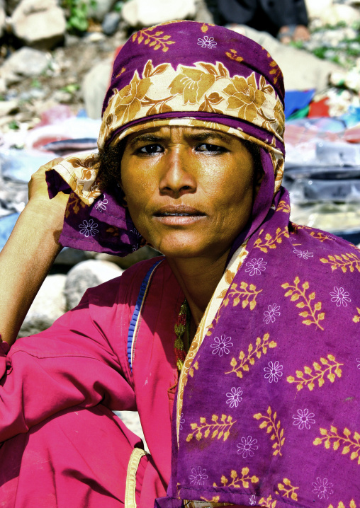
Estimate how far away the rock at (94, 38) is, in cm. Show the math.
Endpoints: (83, 40), (106, 38)
True size ≈ 37.6 cm
Apparent size = √((106 - 83)² + (40 - 38)²) = 23 px
Focal length ≈ 550 px
Depth = focal length × true size / apparent size = 550 × 37.6 / 23 = 899.1 cm
